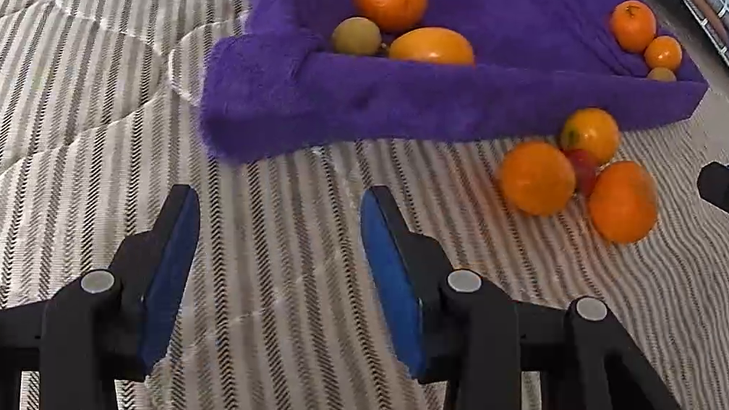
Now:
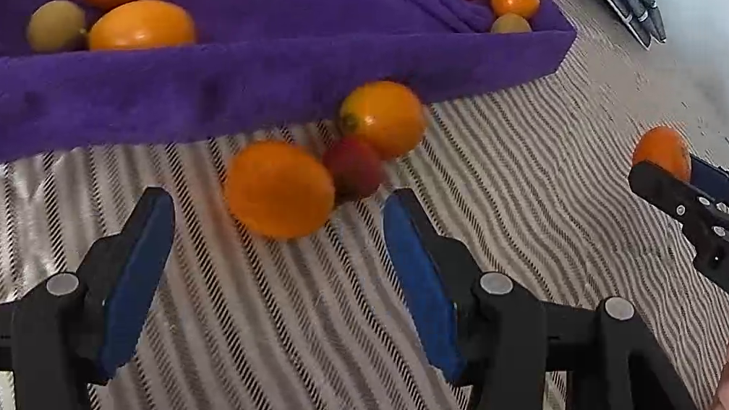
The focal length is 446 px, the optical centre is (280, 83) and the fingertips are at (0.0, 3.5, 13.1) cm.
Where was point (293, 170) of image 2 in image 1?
[553, 164]
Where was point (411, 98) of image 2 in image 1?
[611, 123]
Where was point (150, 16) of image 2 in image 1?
[440, 40]
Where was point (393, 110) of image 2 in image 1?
[602, 129]
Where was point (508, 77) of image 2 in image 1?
[661, 117]
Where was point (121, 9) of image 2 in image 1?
[418, 31]
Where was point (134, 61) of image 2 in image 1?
[449, 72]
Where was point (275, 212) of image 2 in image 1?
[539, 196]
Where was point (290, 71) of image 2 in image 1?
[526, 94]
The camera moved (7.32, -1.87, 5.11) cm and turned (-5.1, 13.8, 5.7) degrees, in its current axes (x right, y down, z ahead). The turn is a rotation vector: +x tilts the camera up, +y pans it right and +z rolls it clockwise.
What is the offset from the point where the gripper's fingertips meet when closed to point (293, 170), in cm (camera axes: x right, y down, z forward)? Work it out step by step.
In image 1: (553, 164)
Lens distortion: too large to triangulate
Estimated depth ≈ 13.8 cm
Right of the camera = (x - centre x) * depth / focal length = (293 - 280) * 13.8 / 446 = 0.4 cm
Down from the camera = (y - centre y) * depth / focal length = (170 - 83) * 13.8 / 446 = 2.7 cm
From the fingertips = (right, down, depth) - fingertips = (0.4, 2.7, 13.8) - (0.0, 3.5, 13.1) = (0.4, -0.8, 0.7) cm
If I closed now, would that point be between the fingertips? maybe
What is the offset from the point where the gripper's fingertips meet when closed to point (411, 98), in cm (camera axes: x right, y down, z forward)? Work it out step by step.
In image 1: (611, 123)
Lens distortion: too large to triangulate
Estimated depth ≈ 16.9 cm
Right of the camera = (x - centre x) * depth / focal length = (411 - 280) * 16.9 / 446 = 5.0 cm
Down from the camera = (y - centre y) * depth / focal length = (98 - 83) * 16.9 / 446 = 0.6 cm
From the fingertips = (right, down, depth) - fingertips = (5.0, 0.6, 16.9) - (0.0, 3.5, 13.1) = (5.0, -2.9, 3.8) cm
If I closed now, would that point be between the fingertips? no
